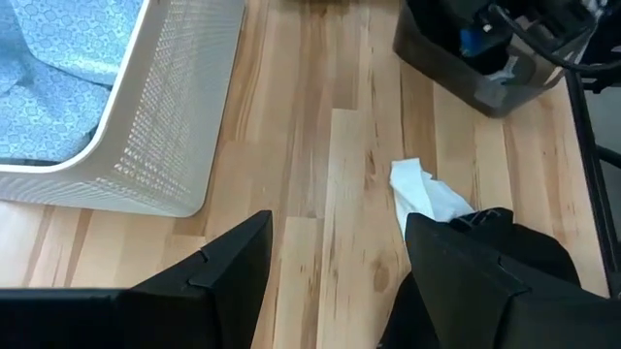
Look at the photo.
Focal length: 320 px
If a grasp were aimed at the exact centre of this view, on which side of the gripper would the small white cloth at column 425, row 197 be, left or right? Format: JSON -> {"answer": "right"}
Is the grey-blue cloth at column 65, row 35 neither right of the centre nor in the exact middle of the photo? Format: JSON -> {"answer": "yes"}
